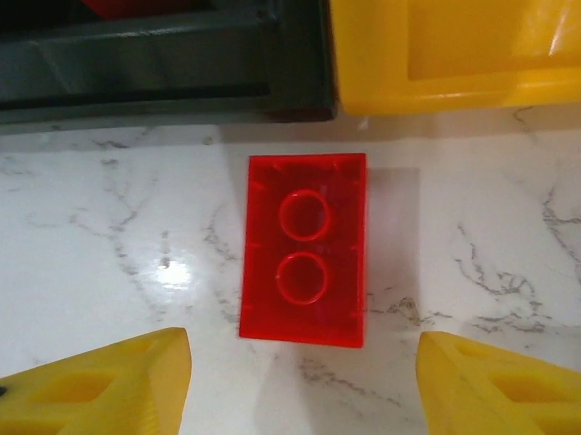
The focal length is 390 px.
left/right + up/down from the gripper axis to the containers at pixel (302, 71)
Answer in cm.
0.1 cm left, 6.2 cm up

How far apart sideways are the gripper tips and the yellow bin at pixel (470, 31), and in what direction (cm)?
3.4 cm right

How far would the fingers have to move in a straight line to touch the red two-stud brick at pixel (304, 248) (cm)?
2.5 cm

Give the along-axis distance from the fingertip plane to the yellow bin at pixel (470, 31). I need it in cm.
1.7 cm

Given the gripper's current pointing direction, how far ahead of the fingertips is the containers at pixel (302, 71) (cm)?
2.3 cm

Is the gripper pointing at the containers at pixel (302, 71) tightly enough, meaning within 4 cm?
no

